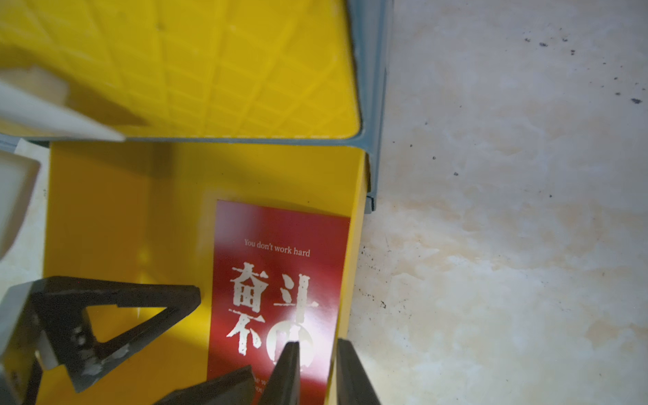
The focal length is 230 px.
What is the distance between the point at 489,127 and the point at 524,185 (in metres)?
0.055

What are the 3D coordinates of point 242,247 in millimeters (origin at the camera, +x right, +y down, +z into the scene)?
(-53, 28, 148)

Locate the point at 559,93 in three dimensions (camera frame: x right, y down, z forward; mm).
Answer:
(202, -86, 207)

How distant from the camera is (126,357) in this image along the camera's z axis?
0.447 ft

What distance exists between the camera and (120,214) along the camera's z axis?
0.547 ft

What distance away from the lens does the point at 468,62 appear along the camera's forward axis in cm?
22.9

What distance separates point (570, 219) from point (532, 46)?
146 mm

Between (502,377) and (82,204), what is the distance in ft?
1.086

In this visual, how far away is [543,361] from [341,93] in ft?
0.821

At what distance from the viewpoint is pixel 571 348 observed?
175mm

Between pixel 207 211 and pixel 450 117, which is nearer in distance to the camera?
pixel 207 211

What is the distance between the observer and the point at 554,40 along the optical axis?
215 mm

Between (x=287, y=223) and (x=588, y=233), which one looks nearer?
(x=287, y=223)

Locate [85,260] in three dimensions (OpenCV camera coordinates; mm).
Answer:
(-160, 37, 150)

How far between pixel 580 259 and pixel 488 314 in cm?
7.9

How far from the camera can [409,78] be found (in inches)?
9.44

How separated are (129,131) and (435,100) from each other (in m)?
0.240

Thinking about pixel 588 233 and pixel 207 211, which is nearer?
pixel 207 211

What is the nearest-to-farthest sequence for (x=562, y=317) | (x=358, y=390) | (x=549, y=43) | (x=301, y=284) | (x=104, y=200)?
(x=358, y=390) → (x=301, y=284) → (x=104, y=200) → (x=562, y=317) → (x=549, y=43)

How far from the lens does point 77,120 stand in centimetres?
6.5

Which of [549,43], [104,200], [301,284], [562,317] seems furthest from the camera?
[549,43]

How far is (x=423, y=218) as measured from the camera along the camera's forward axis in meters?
0.215

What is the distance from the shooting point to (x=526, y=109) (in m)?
0.211
